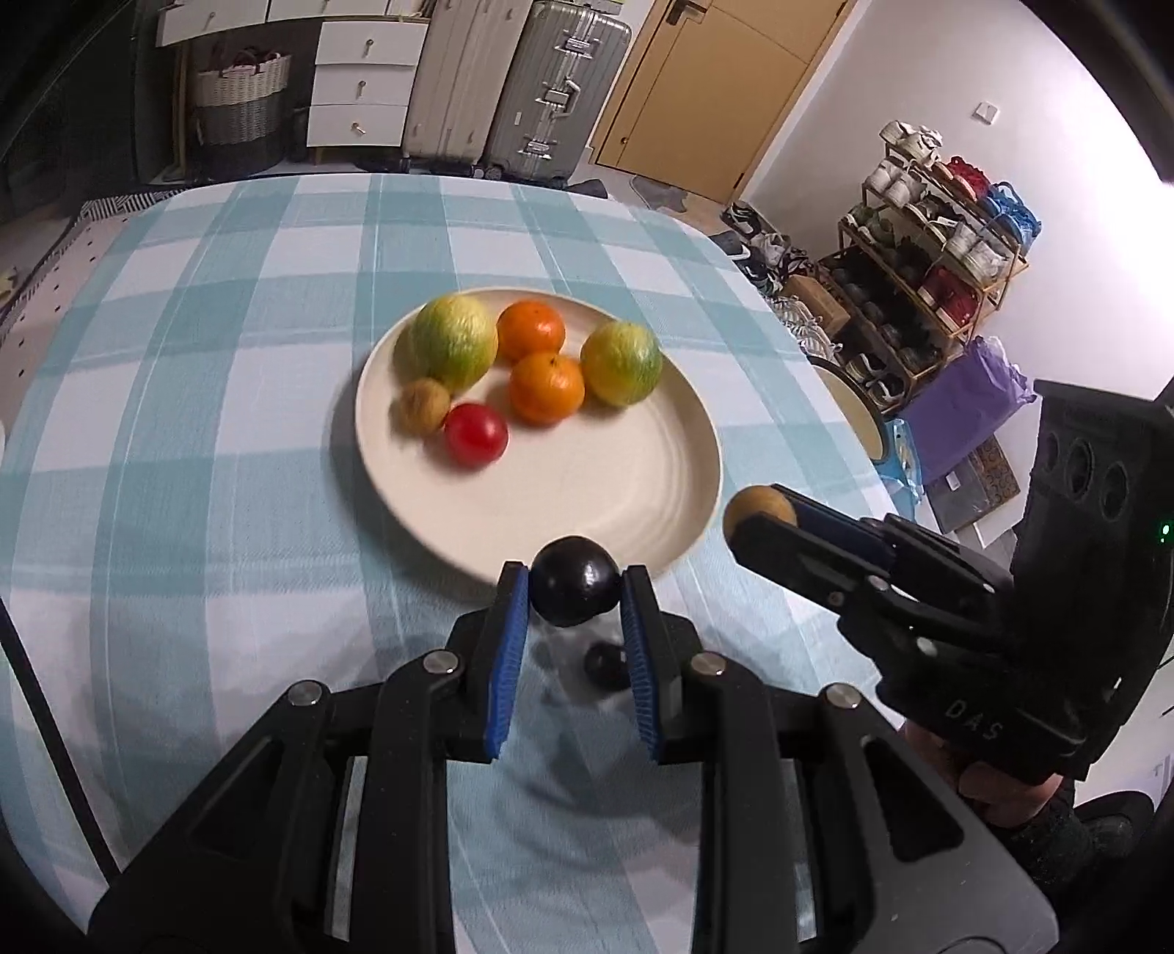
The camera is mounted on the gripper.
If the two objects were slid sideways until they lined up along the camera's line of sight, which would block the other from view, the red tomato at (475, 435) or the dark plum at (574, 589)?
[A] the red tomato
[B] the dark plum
[B]
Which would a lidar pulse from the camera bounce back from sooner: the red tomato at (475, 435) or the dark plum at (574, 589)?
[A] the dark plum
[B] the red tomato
[A]
